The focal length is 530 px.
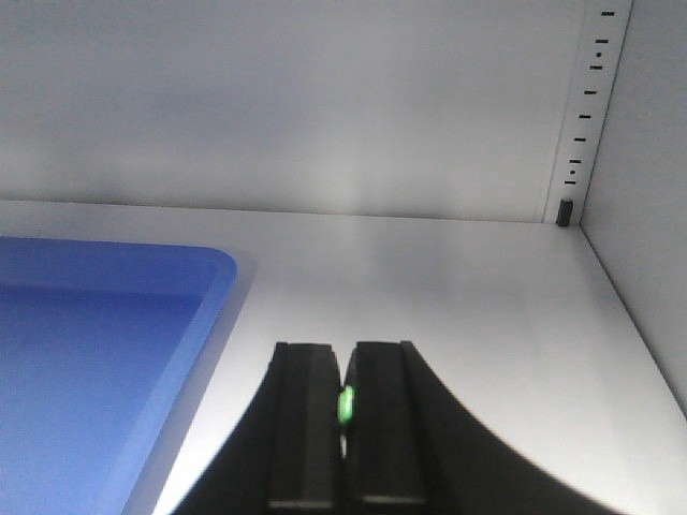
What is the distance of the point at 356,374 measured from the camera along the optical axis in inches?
4.07

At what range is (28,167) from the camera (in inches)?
21.09

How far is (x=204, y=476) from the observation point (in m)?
0.072

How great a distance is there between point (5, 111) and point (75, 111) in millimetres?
70

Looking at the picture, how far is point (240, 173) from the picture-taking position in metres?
0.514

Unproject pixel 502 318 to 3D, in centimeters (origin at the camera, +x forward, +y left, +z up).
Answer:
(37.7, -11.2, -5.6)

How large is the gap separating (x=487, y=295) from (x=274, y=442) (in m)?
0.338

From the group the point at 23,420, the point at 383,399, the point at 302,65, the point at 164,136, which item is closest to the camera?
the point at 383,399

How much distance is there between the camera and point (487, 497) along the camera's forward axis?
0.209 ft

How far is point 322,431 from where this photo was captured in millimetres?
86

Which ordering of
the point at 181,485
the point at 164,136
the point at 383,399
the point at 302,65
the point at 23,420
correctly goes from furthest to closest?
the point at 164,136 > the point at 302,65 > the point at 23,420 > the point at 181,485 > the point at 383,399

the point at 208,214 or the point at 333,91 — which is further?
the point at 208,214

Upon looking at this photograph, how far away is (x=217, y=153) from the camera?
507 millimetres

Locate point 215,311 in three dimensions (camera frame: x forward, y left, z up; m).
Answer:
(0.334, 0.081, -0.046)

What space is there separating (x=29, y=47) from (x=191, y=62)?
147mm

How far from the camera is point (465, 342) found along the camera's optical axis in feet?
1.165

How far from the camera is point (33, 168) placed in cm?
53.6

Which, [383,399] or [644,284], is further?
[644,284]

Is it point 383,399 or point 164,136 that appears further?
point 164,136

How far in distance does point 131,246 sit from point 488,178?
0.311 metres

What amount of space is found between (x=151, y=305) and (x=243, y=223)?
13.5 centimetres

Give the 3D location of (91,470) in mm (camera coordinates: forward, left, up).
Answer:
(268, 126, -116)

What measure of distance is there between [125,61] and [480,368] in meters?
0.391
